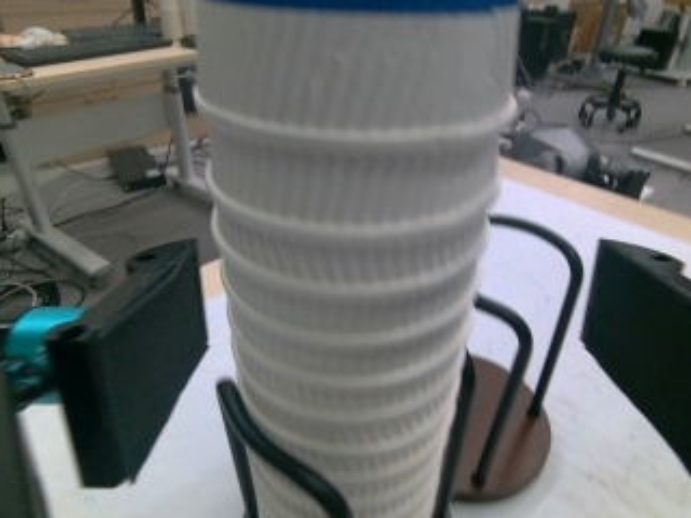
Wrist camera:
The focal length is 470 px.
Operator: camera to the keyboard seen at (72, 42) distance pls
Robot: 136.7 centimeters
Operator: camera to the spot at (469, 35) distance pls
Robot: 8.6 centimeters
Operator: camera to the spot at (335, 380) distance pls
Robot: 11.9 centimeters
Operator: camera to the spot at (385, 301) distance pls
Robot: 10.6 centimeters
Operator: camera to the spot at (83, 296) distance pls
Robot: 143.7 centimeters
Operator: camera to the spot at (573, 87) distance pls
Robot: 359.9 centimeters
